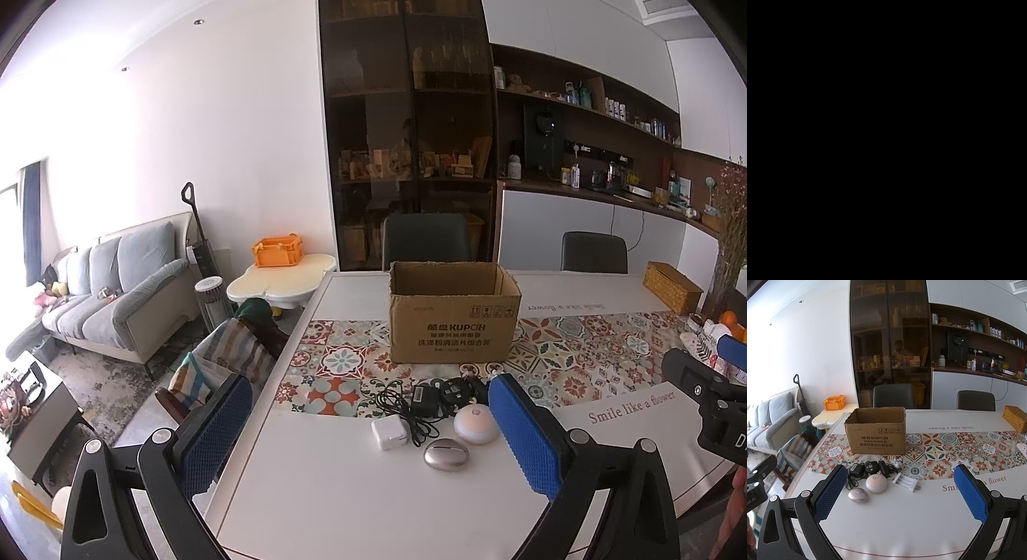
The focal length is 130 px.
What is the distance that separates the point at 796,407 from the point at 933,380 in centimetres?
212.1

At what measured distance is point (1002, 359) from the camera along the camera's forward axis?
48.15 inches

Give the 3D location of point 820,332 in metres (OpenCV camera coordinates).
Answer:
(-1.055, -1.336, 1.512)

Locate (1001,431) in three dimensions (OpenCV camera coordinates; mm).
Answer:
(685, 57, 582)

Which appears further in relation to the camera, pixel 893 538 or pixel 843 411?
pixel 843 411

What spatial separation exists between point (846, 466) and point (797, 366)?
220.1 centimetres

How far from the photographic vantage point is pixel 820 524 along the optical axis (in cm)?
27.4

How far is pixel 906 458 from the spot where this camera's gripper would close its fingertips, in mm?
406

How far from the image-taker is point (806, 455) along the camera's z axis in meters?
0.64

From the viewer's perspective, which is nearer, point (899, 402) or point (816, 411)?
point (899, 402)

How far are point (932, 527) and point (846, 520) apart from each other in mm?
248

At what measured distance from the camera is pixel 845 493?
38.4cm

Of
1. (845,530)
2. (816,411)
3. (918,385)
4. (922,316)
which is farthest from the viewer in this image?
(816,411)

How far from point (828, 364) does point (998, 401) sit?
2.33m

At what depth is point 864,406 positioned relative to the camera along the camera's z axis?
1.66m

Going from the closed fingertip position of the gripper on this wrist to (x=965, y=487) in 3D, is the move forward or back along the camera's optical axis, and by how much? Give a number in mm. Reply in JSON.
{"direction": "back", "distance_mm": 49}

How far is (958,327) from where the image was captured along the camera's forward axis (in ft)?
3.54

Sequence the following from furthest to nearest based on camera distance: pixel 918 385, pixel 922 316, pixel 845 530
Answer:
pixel 918 385
pixel 922 316
pixel 845 530

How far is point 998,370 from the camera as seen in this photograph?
3.846 ft

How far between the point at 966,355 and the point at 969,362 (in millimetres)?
100

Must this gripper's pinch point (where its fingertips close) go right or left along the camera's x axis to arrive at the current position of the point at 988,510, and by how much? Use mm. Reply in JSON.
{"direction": "right", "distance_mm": 43}

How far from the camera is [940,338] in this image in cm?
134.3

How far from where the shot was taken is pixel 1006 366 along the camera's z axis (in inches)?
47.51

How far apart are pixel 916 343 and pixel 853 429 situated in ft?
4.04

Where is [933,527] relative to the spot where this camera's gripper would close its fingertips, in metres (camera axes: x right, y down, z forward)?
(0.102, 0.242, 0.126)

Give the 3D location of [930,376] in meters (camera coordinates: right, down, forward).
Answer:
(0.456, -0.480, 1.328)

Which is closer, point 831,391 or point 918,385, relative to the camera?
point 918,385
